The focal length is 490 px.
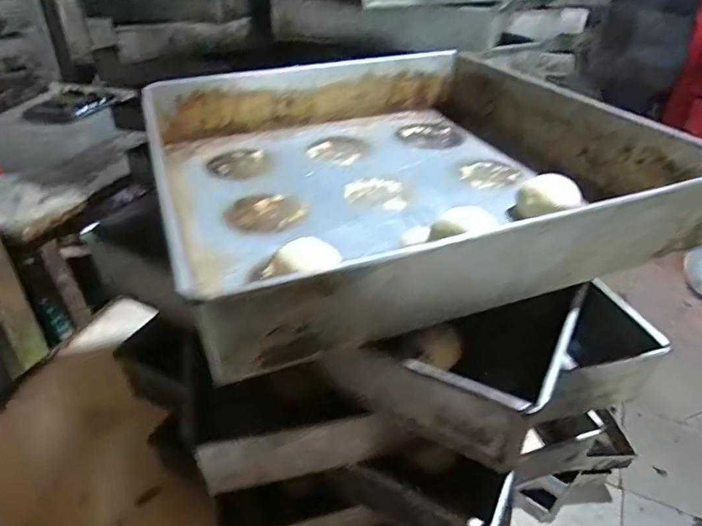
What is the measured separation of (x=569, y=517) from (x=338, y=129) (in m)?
1.385

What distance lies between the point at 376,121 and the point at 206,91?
21.8 cm

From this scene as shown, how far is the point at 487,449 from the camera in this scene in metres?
0.313

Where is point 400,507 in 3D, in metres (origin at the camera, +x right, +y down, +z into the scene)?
(0.042, 0.209, 0.407)

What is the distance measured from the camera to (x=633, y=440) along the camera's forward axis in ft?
5.275

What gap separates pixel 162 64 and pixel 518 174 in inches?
36.31

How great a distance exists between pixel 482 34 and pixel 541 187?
50.1 centimetres

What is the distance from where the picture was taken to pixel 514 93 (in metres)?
0.567

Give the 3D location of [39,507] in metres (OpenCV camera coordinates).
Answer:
(-0.417, 0.327, 0.619)

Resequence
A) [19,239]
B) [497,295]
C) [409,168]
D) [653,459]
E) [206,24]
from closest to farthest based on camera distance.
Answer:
[497,295] < [409,168] < [206,24] < [19,239] < [653,459]

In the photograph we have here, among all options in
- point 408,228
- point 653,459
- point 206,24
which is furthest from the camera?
point 653,459

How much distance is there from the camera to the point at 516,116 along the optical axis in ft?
1.899

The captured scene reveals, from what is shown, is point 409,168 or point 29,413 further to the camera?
point 29,413

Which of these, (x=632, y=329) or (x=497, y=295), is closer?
(x=497, y=295)

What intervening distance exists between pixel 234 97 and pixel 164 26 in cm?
64.2

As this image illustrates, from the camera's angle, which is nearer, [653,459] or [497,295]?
[497,295]

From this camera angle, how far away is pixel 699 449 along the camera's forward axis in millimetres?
1586

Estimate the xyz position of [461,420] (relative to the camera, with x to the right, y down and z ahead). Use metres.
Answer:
(0.071, 0.102, 0.313)

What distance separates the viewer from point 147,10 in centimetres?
105.4

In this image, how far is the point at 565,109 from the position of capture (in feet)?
1.668

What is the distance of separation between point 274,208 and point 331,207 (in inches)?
2.17

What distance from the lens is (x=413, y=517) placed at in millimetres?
407

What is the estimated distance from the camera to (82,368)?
741 millimetres
